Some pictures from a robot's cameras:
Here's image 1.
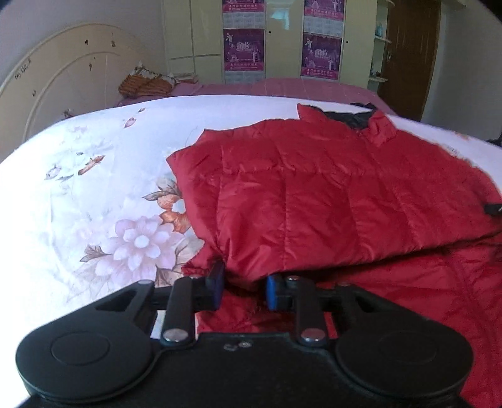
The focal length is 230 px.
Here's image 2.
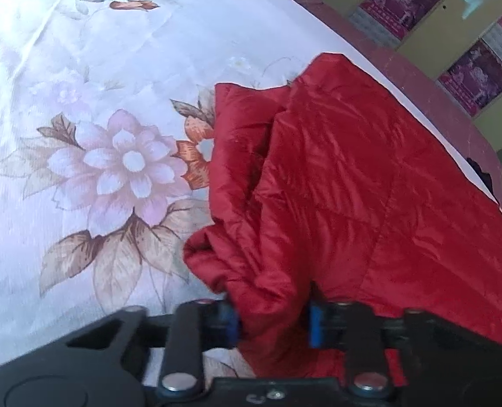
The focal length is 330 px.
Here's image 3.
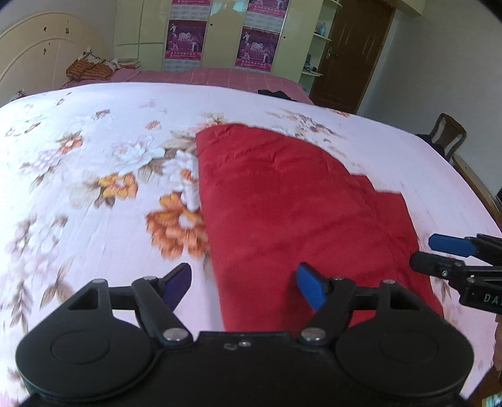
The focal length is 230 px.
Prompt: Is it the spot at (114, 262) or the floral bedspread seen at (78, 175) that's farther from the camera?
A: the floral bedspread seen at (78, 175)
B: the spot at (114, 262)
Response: A

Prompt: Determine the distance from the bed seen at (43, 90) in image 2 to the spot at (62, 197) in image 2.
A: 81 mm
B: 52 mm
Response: A

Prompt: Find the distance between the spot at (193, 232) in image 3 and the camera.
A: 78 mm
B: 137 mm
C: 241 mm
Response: C

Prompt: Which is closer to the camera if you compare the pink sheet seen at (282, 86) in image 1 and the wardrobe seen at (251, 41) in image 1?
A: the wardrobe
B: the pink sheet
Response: B

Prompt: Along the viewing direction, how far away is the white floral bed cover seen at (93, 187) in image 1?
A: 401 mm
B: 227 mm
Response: B

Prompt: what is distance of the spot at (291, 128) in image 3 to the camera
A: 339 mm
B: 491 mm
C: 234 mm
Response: B

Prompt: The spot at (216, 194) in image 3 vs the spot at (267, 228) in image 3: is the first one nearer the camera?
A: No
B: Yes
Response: A

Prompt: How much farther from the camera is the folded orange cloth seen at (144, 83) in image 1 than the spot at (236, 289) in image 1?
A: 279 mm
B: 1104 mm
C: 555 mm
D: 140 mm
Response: B

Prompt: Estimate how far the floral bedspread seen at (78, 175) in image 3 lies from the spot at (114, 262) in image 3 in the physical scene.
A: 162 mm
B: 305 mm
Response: A

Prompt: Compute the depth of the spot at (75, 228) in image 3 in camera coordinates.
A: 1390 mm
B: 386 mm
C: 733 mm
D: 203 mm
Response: D

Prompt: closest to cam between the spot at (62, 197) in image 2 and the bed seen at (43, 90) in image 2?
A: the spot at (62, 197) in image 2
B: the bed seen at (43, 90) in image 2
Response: A

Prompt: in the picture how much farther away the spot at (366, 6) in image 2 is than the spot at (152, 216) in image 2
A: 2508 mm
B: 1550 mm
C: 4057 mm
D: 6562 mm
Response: B

